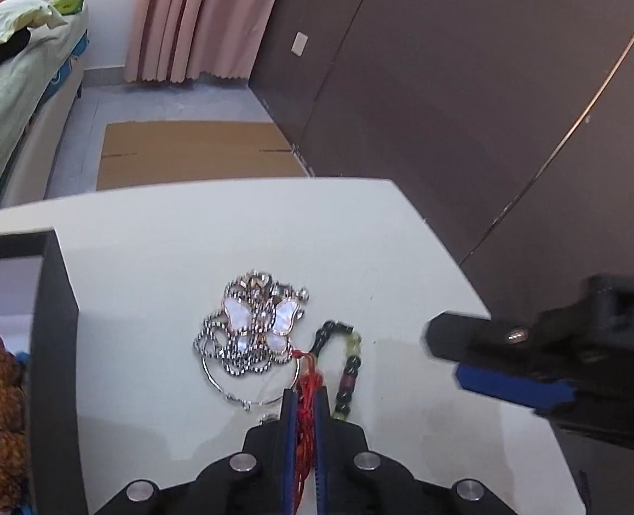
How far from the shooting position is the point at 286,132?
4.193 feet

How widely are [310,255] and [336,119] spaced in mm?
888

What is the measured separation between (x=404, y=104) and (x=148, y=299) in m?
0.780

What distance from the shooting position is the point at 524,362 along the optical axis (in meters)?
0.087

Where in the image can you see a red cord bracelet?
(305,381)

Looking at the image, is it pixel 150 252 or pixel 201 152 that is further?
pixel 201 152

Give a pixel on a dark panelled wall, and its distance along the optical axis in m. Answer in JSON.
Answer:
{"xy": [470, 71], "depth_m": 0.583}

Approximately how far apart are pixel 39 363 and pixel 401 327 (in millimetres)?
198

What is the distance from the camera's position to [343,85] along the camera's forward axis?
0.946 metres

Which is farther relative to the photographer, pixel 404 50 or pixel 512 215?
pixel 404 50

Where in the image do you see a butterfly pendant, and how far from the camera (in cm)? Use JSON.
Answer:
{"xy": [257, 326], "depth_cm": 17.2}

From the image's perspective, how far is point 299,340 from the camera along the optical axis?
7.11 inches

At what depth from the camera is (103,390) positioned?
12.3 cm

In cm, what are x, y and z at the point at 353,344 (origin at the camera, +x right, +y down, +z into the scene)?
(2.2, 5.0, 19.0)

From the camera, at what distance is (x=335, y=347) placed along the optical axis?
18.5cm

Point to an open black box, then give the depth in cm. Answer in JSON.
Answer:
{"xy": [53, 372], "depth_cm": 9.1}

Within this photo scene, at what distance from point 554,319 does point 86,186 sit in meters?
1.045

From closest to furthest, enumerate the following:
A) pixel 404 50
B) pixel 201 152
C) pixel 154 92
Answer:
pixel 404 50
pixel 201 152
pixel 154 92

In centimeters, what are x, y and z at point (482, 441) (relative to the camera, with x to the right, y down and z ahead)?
(10.7, 11.1, 17.0)

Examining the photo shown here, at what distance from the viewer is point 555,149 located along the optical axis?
458mm

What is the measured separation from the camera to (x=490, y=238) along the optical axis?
60.0 cm

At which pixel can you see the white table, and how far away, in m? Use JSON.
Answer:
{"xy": [174, 258], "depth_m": 0.188}
